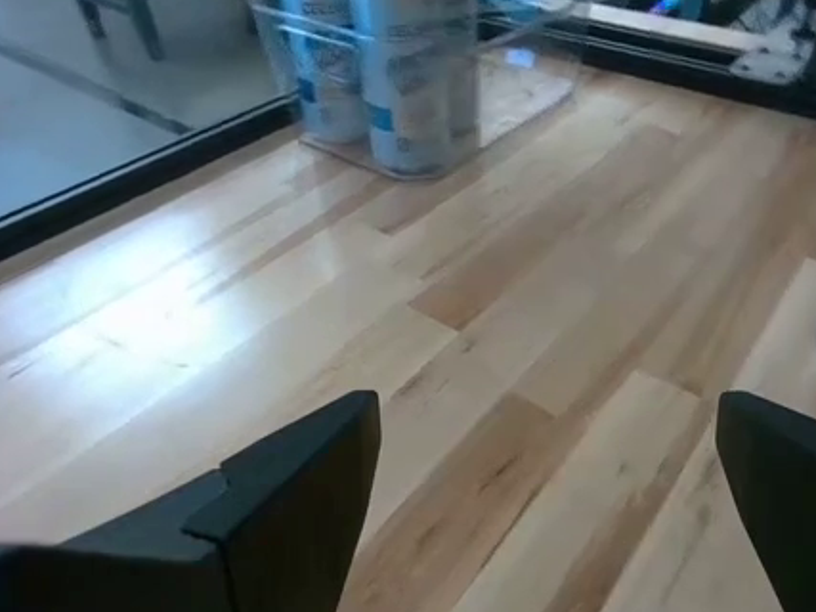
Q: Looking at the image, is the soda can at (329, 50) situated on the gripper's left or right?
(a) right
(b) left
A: (b)
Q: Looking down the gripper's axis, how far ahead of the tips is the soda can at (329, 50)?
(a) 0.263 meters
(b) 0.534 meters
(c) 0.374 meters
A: (c)
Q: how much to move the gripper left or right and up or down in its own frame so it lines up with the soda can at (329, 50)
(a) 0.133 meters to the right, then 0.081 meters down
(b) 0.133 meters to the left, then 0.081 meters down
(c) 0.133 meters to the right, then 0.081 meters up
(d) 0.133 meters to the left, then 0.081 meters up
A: (d)
